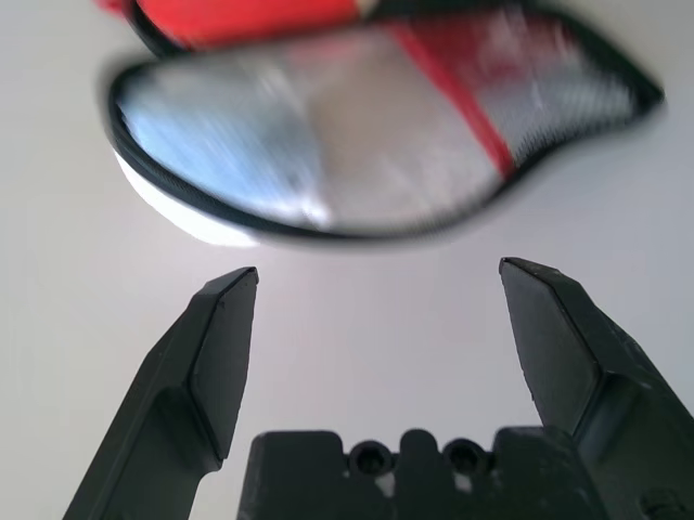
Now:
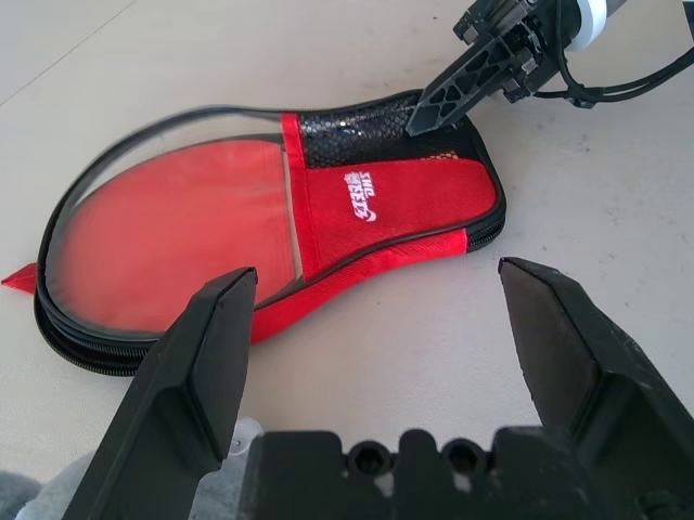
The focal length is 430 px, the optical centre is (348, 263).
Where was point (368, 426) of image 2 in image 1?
[405, 150]
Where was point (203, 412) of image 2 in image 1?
on the gripper
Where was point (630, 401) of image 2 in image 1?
on the gripper
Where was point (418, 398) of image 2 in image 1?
[450, 138]
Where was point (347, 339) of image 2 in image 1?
[397, 90]
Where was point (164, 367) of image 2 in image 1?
on the gripper
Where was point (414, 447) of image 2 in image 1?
on the gripper
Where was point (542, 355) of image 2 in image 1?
on the gripper
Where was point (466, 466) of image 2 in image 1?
on the gripper
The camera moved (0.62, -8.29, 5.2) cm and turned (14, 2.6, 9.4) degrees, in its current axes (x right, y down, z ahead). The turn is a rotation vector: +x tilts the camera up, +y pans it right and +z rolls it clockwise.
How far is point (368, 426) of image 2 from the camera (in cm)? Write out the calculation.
Match in image 1: (405, 150)
Lens distortion: small
With the camera's turn undone = (405, 150) rotated by (-14, -2.6, -9.4) degrees = (374, 252)
Disparity in y = 252 - 426 = -174 px
Pixels from centre = 252 - 263 = -11 px
Depth = (focal length * move down - pixels from centre * move ahead) / disparity = (430 * (-8.29) - (-11) * 5.2) / (-174) = (-3564.7 - (-57.2)) / (-174) = -3507.5 / (-174) = 20.2 cm
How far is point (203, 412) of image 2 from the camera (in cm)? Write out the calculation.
Match in image 1: it moves with the camera, so can't triangulate
Depth by eye ~ 8.3 cm
